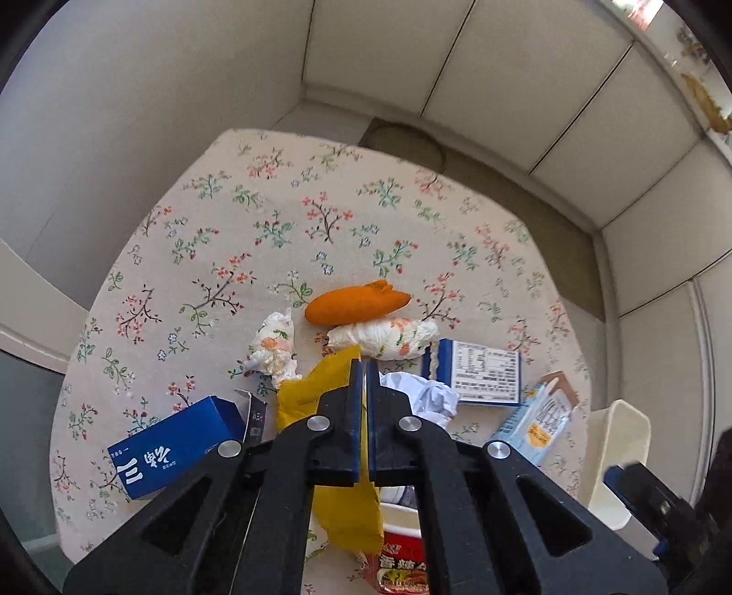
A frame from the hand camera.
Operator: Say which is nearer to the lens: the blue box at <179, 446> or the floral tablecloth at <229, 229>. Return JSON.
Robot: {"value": "blue box"}
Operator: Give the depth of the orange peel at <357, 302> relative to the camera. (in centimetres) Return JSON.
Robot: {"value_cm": 22.4}
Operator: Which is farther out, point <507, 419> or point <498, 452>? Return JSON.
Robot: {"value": "point <507, 419>"}
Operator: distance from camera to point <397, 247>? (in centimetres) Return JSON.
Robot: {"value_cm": 27.8}
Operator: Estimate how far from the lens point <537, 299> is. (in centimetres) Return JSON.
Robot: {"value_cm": 31.6}
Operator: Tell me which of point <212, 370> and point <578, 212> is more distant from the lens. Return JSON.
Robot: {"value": "point <578, 212>"}
